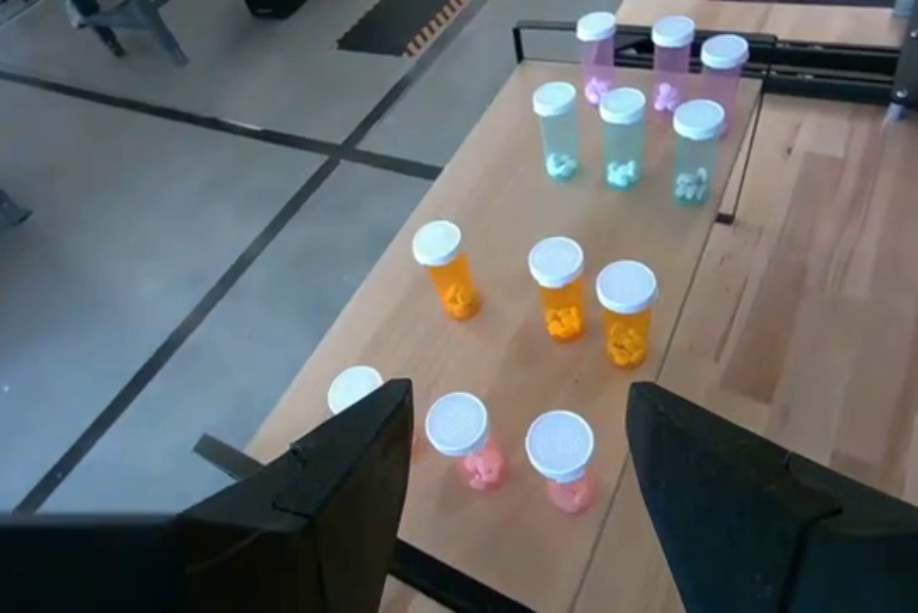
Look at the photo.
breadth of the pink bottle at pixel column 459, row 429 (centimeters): 2
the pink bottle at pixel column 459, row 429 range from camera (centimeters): 23
